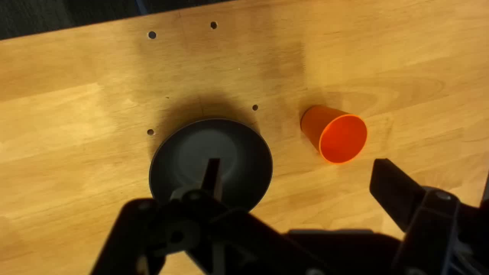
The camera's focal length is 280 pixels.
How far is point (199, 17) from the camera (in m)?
0.37
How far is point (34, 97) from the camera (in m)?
0.36
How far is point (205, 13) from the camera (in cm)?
36.9
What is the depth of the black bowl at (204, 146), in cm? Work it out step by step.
True size ≈ 17.1 cm
Edges: (154, 156), (272, 168)
Size in the image = √((272 − 154)² + (168 − 156)²) = 119 px
Distance from the camera = focal length × true size ÷ size in the image = 280 × 17.1 ÷ 119 = 40.2 cm
